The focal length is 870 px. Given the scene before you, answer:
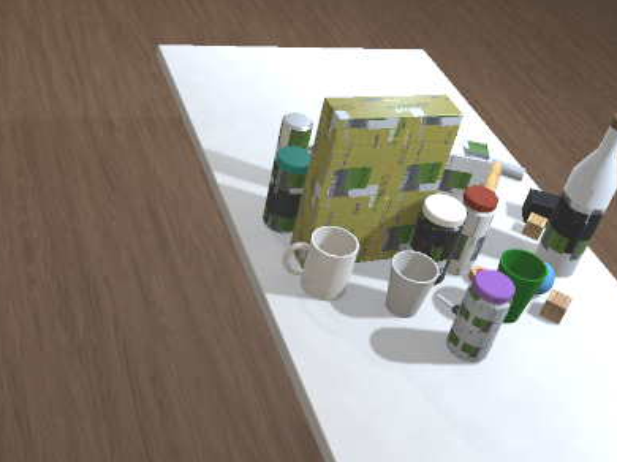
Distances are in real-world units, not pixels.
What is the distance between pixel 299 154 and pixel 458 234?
0.919 ft

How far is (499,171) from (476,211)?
1.141ft

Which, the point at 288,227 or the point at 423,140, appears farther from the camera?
the point at 288,227

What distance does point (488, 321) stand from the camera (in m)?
1.23

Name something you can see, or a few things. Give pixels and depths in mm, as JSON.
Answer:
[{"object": "cup", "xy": [524, 269], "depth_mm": 1377}, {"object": "block", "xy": [556, 306], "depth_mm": 1384}, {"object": "box", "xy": [375, 168], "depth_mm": 1299}, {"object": "jar", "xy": [439, 230], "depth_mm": 1333}]

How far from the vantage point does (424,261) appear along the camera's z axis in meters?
1.34

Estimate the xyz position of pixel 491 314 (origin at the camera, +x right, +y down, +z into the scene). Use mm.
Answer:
(258, 117, 1223)

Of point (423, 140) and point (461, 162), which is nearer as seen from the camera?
point (423, 140)

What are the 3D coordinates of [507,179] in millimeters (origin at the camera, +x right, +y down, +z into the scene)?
(392, -102, 1713)

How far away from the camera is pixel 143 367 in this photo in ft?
6.55

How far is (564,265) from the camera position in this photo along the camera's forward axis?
1.48m

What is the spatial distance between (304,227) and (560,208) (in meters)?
0.43

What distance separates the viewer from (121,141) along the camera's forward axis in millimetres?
2669

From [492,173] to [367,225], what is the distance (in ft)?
1.35

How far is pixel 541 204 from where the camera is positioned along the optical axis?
157.8 cm

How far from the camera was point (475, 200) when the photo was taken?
4.463ft

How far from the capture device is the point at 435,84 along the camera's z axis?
77.51 inches
